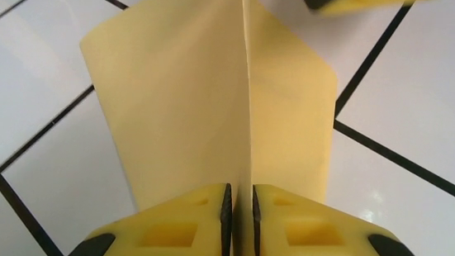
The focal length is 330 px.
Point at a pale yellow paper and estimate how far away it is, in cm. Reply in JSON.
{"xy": [206, 106], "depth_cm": 14.0}
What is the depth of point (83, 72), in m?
0.164
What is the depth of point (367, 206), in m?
0.110
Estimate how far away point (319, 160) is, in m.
0.121
